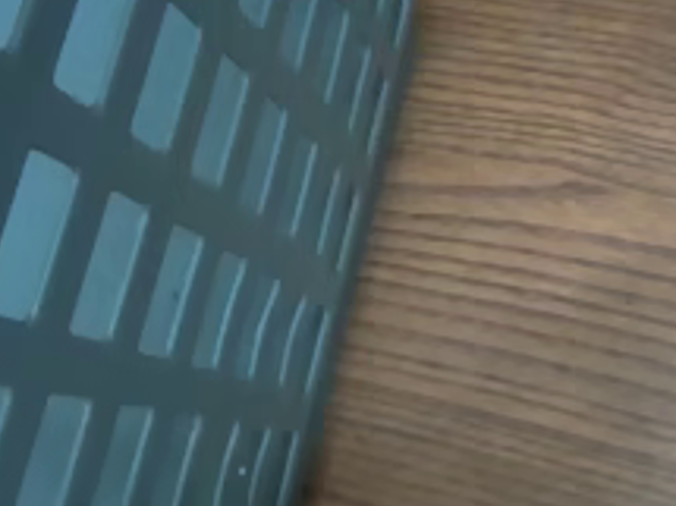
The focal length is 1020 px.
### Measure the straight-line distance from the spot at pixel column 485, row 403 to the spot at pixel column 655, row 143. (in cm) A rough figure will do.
Close to 10 cm.

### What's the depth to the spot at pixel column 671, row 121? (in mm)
The spot at pixel column 671, row 121 sits about 328 mm away.

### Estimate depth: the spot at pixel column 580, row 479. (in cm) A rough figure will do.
The spot at pixel column 580, row 479 sits about 31 cm away.

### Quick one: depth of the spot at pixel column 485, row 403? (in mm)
Approximately 330 mm.

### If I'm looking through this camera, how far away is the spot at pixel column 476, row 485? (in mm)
Estimated at 324 mm.

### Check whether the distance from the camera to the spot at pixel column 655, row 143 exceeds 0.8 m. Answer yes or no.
No.

